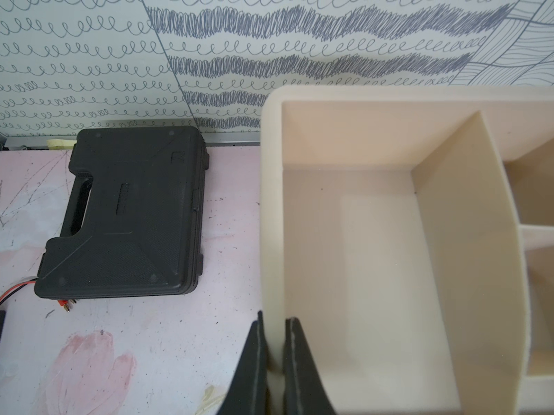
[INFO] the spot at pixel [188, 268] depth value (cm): 29.9
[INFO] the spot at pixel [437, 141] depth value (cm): 14.8
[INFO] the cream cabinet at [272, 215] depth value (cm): 9.5
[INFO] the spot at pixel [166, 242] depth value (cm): 29.8
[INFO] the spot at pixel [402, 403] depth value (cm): 14.4
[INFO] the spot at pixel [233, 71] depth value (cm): 32.3
